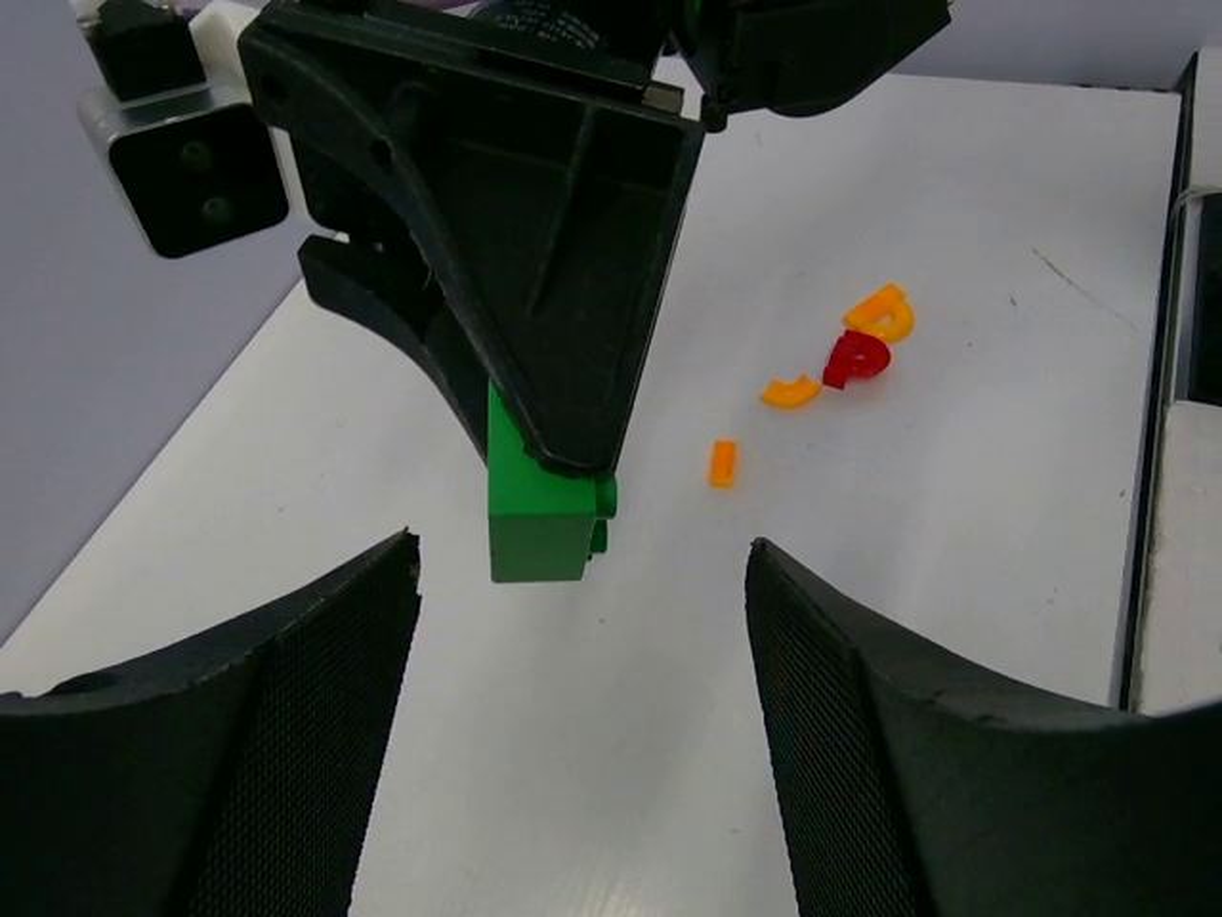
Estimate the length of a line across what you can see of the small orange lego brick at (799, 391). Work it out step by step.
Physical size ≈ 4.5 cm
Opposite edges: (760, 399), (822, 387)
Size in pixels = √((822 - 760)² + (399 - 387)²) = 63 px
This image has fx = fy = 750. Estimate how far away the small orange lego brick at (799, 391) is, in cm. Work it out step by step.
Depth = focal length · physical size / size in pixels = 750 · 4.5 / 63 = 53.6 cm
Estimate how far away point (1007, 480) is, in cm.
47.8
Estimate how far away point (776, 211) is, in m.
0.647
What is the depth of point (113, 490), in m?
0.593
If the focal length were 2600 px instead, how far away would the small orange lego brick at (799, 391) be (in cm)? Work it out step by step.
Depth = focal length · physical size / size in pixels = 2600 · 4.5 / 63 = 185.7 cm
